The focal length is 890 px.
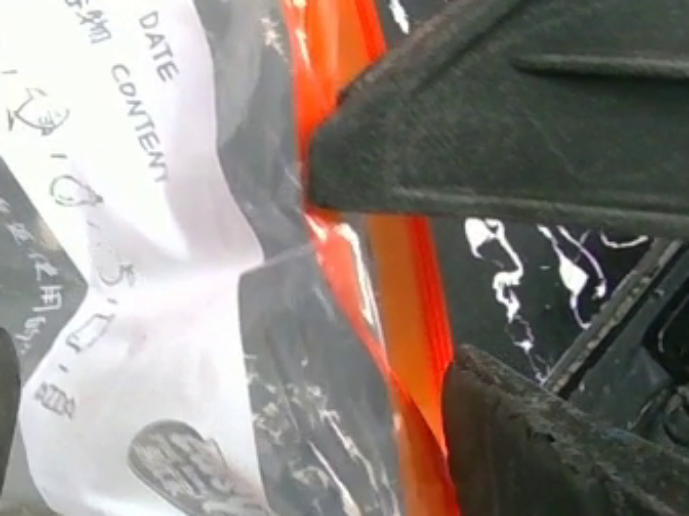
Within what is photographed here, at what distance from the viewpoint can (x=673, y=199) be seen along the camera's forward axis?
13.7cm

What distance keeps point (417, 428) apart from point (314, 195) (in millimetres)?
40

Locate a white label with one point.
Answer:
(103, 119)

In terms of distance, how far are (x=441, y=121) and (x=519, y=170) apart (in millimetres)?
14

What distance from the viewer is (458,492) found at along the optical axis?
14.1 cm

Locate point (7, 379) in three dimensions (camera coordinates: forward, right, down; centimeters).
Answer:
(14.0, -5.5, 2.0)

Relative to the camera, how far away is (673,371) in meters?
0.480

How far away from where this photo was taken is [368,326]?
0.141m

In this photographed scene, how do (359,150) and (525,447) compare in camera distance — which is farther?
(359,150)

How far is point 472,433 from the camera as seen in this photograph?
0.435ft

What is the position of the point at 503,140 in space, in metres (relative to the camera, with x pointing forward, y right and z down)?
(0.133, 0.023, -0.017)

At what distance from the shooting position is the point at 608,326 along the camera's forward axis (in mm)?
465

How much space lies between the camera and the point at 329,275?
0.460 feet

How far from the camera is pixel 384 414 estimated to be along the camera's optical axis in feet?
0.469

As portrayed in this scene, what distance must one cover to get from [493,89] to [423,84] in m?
0.010
